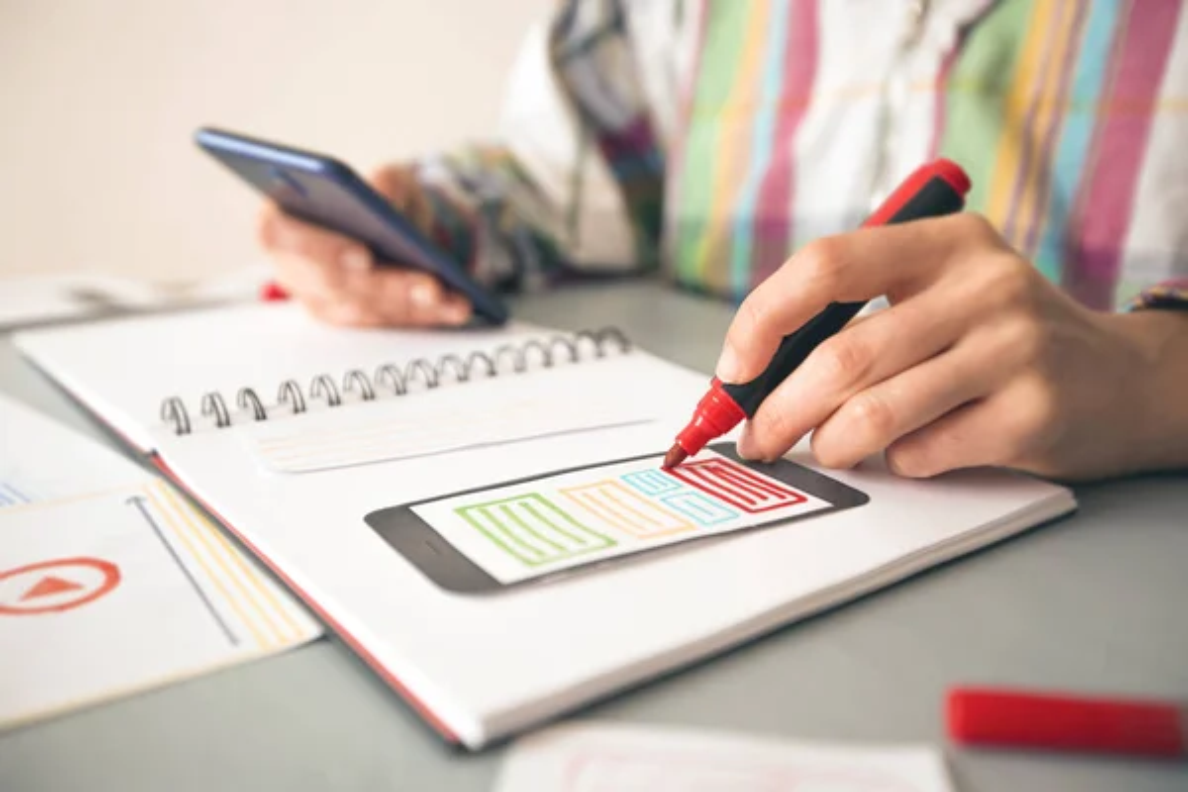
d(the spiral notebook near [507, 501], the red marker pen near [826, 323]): 11.4cm
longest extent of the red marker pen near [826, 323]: 12.7cm
